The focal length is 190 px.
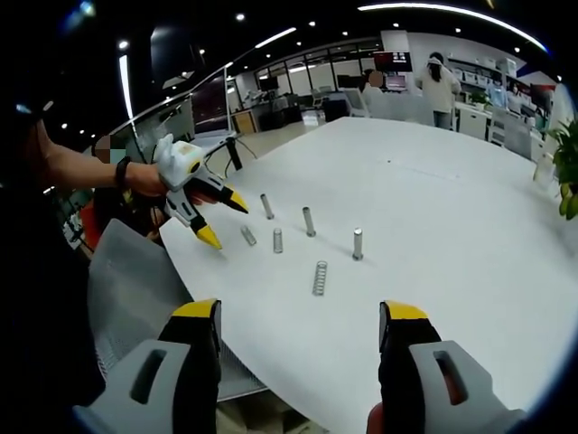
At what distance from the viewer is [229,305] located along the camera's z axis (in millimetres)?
265

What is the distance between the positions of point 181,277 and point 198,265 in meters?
0.048

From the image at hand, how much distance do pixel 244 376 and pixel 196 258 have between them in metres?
0.269

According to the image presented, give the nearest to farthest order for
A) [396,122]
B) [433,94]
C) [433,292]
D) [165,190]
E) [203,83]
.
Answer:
[433,292] → [165,190] → [203,83] → [396,122] → [433,94]

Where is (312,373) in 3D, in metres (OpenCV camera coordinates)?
(0.019, 0.177, 0.169)

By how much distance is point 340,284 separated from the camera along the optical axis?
257 millimetres

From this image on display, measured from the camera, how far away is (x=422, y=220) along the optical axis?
1.009 feet

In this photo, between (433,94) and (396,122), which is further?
(433,94)

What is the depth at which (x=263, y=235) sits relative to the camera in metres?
0.374

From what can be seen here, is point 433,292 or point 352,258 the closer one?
point 433,292

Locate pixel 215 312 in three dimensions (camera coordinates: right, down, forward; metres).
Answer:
(-0.036, 0.041, 0.074)

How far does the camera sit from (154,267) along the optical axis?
0.345 meters

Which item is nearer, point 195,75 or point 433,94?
point 433,94

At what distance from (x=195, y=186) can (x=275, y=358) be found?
30.6cm

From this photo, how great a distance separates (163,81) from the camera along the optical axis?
3343 mm

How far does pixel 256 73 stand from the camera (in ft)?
15.219

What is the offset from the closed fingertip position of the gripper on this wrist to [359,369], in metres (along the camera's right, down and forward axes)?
(0.068, 0.107, 0.035)

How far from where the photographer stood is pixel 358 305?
0.739 ft

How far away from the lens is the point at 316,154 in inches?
25.35

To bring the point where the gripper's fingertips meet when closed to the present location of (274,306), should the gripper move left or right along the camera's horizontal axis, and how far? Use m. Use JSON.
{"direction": "left", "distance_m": 0.036}

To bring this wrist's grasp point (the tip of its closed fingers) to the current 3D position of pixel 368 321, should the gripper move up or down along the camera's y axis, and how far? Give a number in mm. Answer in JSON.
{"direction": "down", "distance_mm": 64}

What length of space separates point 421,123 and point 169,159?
1378mm

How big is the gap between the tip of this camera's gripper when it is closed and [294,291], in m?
0.145

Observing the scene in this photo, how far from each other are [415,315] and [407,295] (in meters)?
0.190

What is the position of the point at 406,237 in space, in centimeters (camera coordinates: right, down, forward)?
(18.9, 2.8, 28.9)

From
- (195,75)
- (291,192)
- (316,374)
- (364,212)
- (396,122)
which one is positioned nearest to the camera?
(316,374)

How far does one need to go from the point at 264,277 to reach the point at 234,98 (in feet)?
20.295
